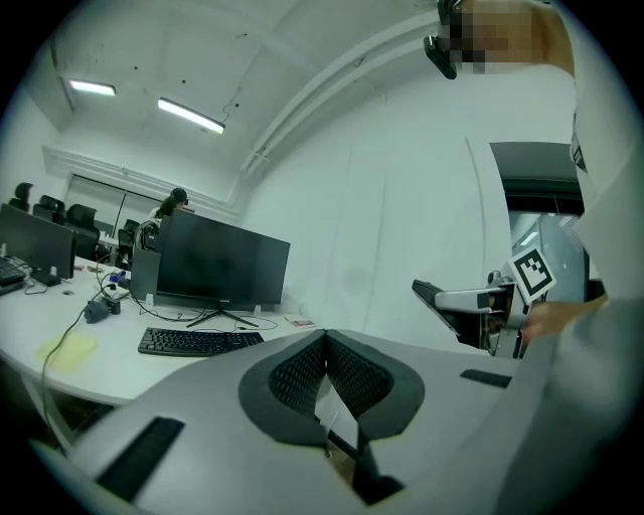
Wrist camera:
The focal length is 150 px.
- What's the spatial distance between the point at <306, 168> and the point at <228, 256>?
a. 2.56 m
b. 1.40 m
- b
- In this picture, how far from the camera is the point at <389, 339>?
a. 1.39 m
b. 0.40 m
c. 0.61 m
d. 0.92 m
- c
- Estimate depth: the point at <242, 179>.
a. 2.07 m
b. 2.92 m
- b
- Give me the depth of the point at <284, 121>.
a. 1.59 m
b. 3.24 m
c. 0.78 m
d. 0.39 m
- a
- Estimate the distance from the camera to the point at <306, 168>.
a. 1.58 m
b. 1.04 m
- a
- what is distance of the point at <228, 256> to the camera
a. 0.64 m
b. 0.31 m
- a
